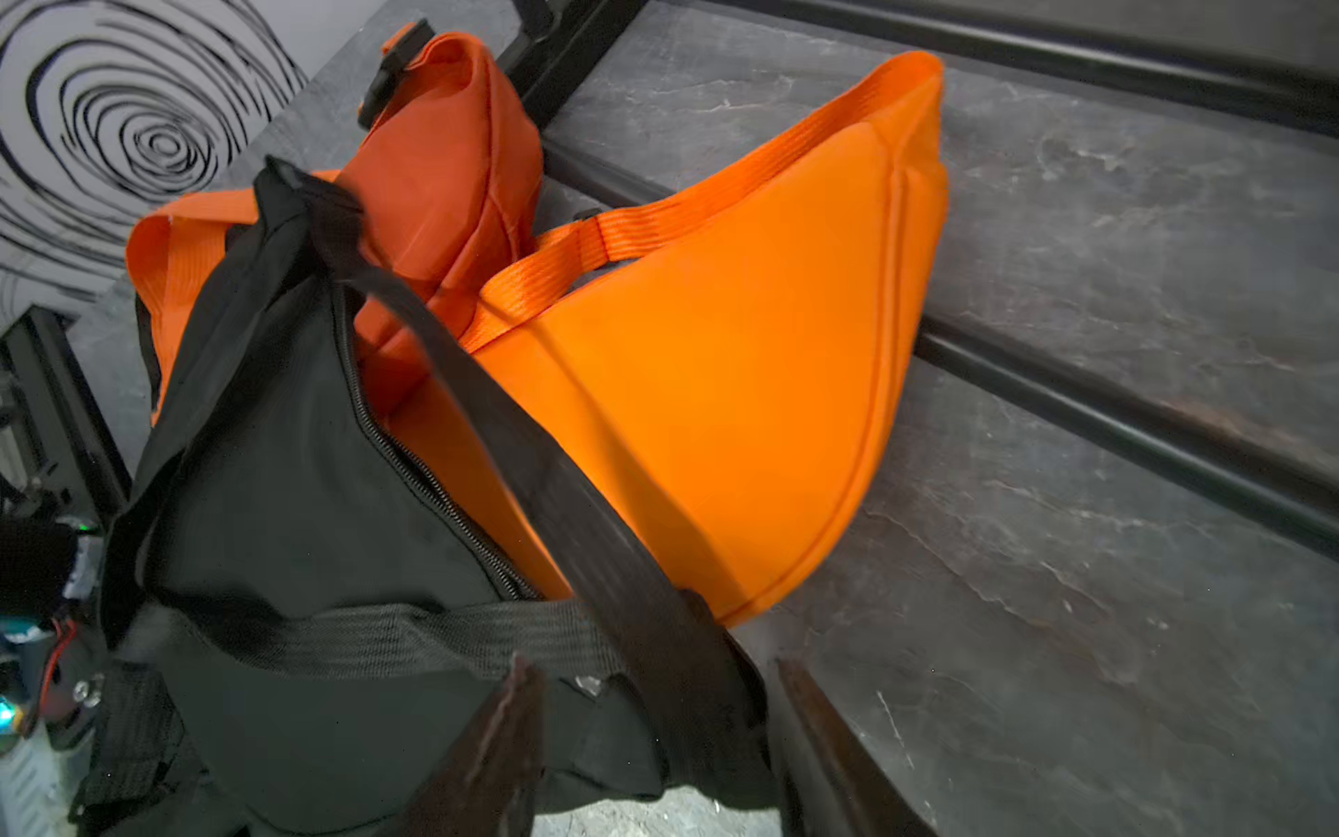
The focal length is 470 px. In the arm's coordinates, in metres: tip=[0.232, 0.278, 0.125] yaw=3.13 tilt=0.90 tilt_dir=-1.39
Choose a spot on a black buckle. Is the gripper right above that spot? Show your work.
Black buckle: at (420, 33)
Spot straight below the gripper: (722, 660)
Offset right in the picture ≈ -0.148 m
Offset up in the picture ≈ 0.304 m
Picture right, in the arm's axes = (cos(yaw), sin(yaw)) = (cos(3.13), sin(3.13)) = (-1.000, 0.012)
Picture up, in the arm's axes = (-sin(yaw), cos(yaw)) = (-0.012, -1.000)
Move = offset right × picture right + offset up × picture up = -0.148 × (-1.000, 0.012) + 0.304 × (-0.012, -1.000) = (0.144, -0.306) m
Goal = tip + move = (0.232, 0.278) + (0.144, -0.306) = (0.376, -0.028) m
Length of the move = √(0.144² + (-0.306)²) = 0.338 m
Lined up (within 0.02 m)? 0.338 ≥ 0.02, so no
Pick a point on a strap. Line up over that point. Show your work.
Strap: at (625, 234)
Spot straight below the gripper: (722, 660)
Offset right in the picture ≈ -0.040 m
Offset up in the picture ≈ 0.198 m
Picture right, in the arm's axes = (cos(yaw), sin(yaw)) = (cos(3.13), sin(3.13)) = (-1.000, 0.012)
Picture up, in the arm's axes = (-sin(yaw), cos(yaw)) = (-0.012, -1.000)
Move = offset right × picture right + offset up × picture up = -0.040 × (-1.000, 0.012) + 0.198 × (-0.012, -1.000) = (0.038, -0.198) m
Goal = tip + move = (0.232, 0.278) + (0.038, -0.198) = (0.270, 0.080) m
Length of the move = √(0.038² + (-0.198)²) = 0.202 m
Lined up to begin with (within 0.02 m)? 0.202 ≥ 0.02, so no
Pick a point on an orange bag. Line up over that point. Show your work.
Orange bag: at (708, 376)
Spot straight below the gripper: (722, 660)
Offset right in the picture ≈ 0.006 m (as if seen from straight overhead; perspective puts the point's pixel left of the landing spot)
Offset up in the picture ≈ 0.094 m
Picture right, in the arm's axes = (cos(yaw), sin(yaw)) = (cos(3.13), sin(3.13)) = (-1.000, 0.012)
Picture up, in the arm's axes = (-sin(yaw), cos(yaw)) = (-0.012, -1.000)
Move = offset right × picture right + offset up × picture up = 0.006 × (-1.000, 0.012) + 0.094 × (-0.012, -1.000) = (-0.007, -0.094) m
Goal = tip + move = (0.232, 0.278) + (-0.007, -0.094) = (0.225, 0.184) m
Length of the move = √((-0.007)² + (-0.094)²) = 0.094 m
Lined up to begin with (within 0.02 m)? 0.094 ≥ 0.02, so no
